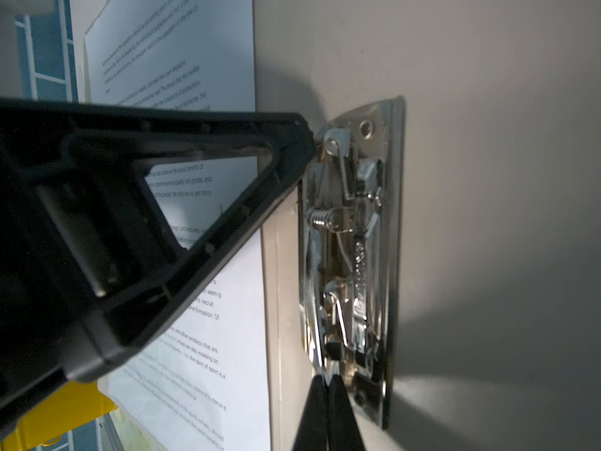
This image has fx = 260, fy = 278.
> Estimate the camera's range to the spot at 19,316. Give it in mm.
It's about 67mm away.
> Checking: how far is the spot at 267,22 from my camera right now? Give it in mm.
Around 110mm.
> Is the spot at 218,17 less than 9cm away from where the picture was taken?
No
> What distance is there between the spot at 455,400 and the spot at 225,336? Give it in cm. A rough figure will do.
Roughly 12cm in a straight line.
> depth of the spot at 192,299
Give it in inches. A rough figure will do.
Roughly 3in.
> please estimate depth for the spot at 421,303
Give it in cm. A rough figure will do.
Depth: 8cm.
